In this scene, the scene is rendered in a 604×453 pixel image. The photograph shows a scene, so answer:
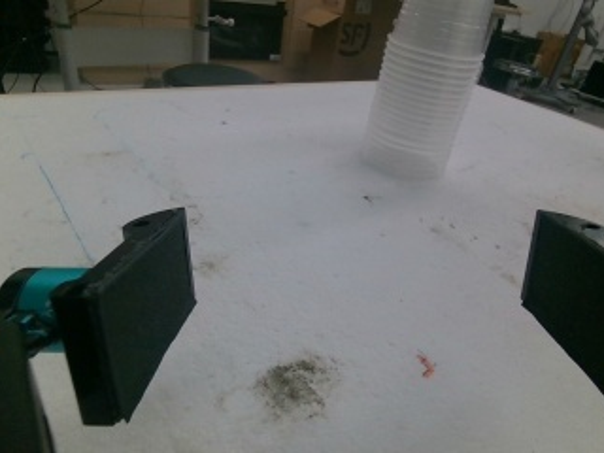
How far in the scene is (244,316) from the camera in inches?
6.82

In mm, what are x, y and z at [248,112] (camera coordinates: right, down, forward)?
(-51, -109, 392)

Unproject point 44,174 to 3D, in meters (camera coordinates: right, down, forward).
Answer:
(-0.150, -0.030, 0.245)

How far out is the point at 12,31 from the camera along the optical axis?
71.45 inches

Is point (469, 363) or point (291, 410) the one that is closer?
point (291, 410)

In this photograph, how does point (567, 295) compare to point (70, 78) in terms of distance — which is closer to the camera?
point (567, 295)

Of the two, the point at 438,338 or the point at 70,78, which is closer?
the point at 438,338

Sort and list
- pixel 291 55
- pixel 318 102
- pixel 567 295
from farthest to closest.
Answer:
pixel 291 55 → pixel 318 102 → pixel 567 295

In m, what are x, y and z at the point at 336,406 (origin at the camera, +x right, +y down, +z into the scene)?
(0.012, 0.064, 0.144)

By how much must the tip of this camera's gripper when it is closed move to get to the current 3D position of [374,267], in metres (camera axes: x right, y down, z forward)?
(0.024, 0.014, 0.102)

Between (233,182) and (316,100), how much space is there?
0.231 meters

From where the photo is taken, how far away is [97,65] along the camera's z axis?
1637mm

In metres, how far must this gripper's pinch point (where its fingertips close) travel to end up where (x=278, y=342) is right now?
0.069

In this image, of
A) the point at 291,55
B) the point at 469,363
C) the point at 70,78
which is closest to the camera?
the point at 469,363

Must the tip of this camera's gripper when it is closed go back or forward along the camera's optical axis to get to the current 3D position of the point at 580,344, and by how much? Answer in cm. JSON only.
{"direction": "back", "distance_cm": 3.0}

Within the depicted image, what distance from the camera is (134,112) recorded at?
349 mm

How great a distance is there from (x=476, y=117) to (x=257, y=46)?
2470mm

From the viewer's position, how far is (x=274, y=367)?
6.05 inches

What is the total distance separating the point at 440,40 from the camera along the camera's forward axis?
0.867 ft

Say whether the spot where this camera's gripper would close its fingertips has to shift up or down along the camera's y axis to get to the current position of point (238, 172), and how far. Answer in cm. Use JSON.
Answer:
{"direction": "up", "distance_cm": 4.4}

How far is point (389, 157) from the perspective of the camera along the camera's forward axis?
1.024ft

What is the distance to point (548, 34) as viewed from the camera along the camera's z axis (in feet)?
12.856

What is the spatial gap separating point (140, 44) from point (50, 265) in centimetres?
183.7

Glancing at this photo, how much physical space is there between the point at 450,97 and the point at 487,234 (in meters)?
0.101

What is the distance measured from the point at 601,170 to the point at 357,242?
1.132 feet

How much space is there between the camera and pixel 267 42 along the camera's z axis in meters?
2.711

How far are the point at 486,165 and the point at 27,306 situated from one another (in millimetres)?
375
